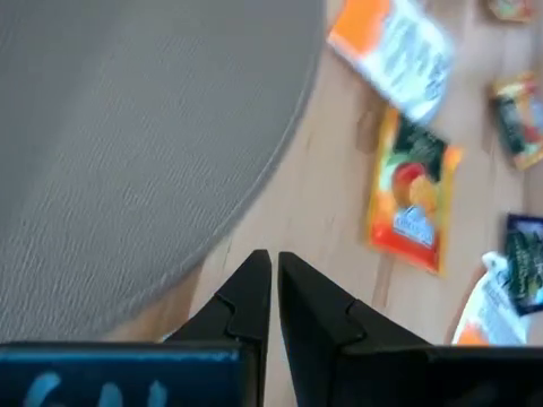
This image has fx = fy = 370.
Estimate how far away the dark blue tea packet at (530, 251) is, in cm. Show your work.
True span: about 6.3 cm
Edges: (526, 216), (537, 311)
Apparent span = sqrt((537 - 526)^2 + (311 - 216)^2) = 96 px
Distance = focal length * true span / apparent span = 370 * 6.3 / 96 = 24.3 cm
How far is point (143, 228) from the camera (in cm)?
11.8
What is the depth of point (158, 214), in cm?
12.1
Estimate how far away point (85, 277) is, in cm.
10.8
